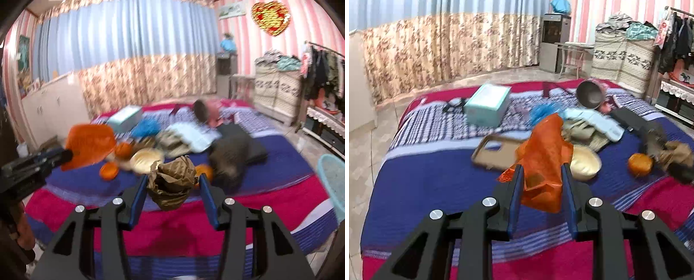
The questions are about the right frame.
What is the distance between the camera and the pale box located at (487, 105)? Tell me briefly.
=> 13.1 inches, roughly.
From the camera's point of view, is the orange fruit located at (640, 163) more than 20 inches away? Reply YES or NO.
=> NO
Let me know the depth of the orange plastic bag located at (544, 162). Tell me briefly.
=> Maybe 5.2 inches.
Compute the depth difference, the phone case located at (496, 151) minus the bed located at (442, 181). Tell me briefly.
=> The phone case located at (496, 151) is 2.5 inches farther back.
Okay, the surface at (552, 175) versus the surface at (480, 15): which one's closer to the camera? Tell me briefly.
=> The surface at (552, 175) is in front.
How far is the cream bowl located at (584, 165) from me, looking through this camera? Tell me briefly.
=> About 10.2 inches from the camera.
